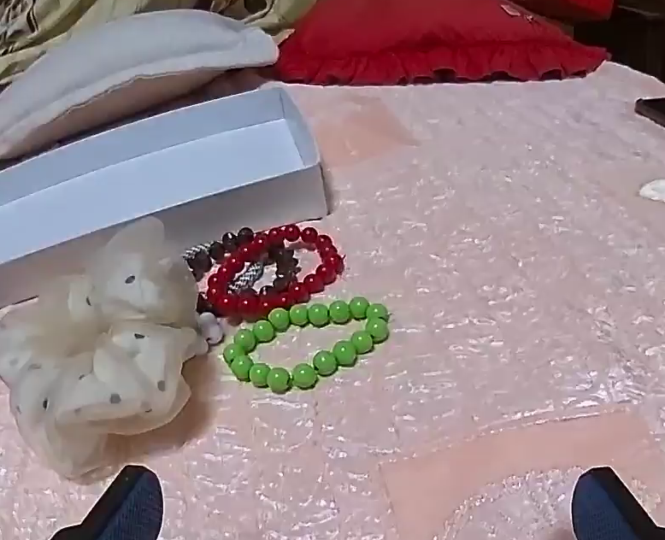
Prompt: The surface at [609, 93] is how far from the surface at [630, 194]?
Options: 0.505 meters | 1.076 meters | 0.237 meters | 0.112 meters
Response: 0.237 meters

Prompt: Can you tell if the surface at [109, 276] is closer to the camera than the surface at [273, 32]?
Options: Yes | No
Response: Yes

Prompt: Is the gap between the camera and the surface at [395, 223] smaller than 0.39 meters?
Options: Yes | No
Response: Yes

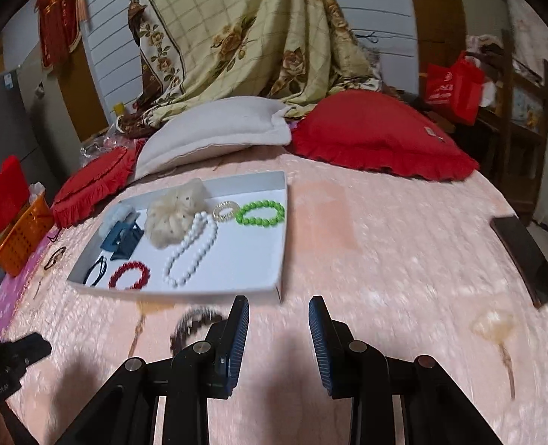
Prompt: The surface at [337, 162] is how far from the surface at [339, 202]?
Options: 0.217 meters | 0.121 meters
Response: 0.121 meters

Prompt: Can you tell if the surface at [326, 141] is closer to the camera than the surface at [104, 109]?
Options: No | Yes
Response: Yes

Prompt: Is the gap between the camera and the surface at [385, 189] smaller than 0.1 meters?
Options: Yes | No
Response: No

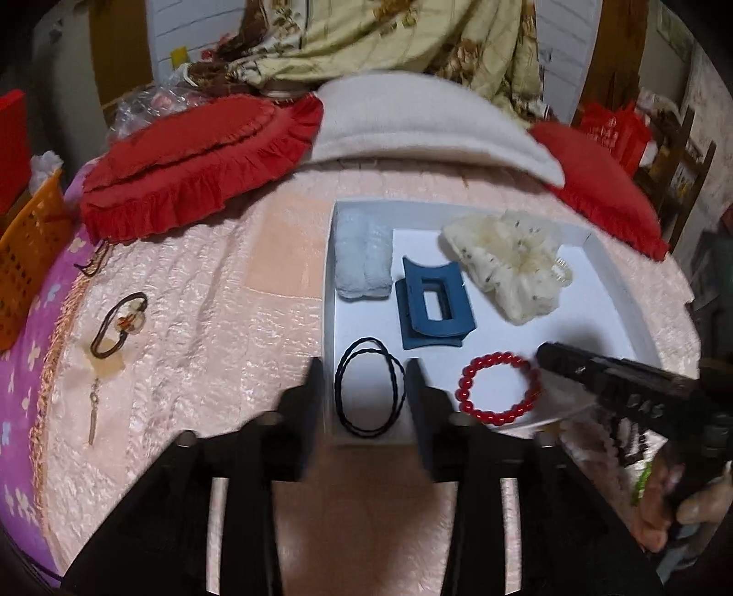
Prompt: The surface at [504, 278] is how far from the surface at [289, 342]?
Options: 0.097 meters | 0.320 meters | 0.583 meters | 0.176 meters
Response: 0.176 meters

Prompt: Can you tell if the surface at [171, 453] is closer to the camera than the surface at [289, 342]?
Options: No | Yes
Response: Yes

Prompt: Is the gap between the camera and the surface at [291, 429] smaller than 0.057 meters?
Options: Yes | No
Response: No

